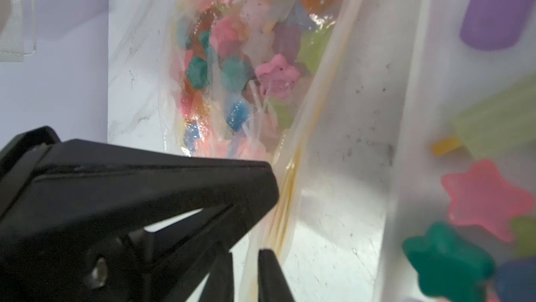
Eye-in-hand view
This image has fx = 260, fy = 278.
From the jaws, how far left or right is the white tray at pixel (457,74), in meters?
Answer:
0.072 m right
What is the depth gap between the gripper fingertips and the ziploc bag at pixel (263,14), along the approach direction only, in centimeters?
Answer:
about 10.0 cm
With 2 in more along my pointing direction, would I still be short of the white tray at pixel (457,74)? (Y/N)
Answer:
N
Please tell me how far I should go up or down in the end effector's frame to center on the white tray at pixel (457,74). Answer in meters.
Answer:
0.060 m up
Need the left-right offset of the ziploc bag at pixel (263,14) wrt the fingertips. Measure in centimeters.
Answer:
1.2 cm right
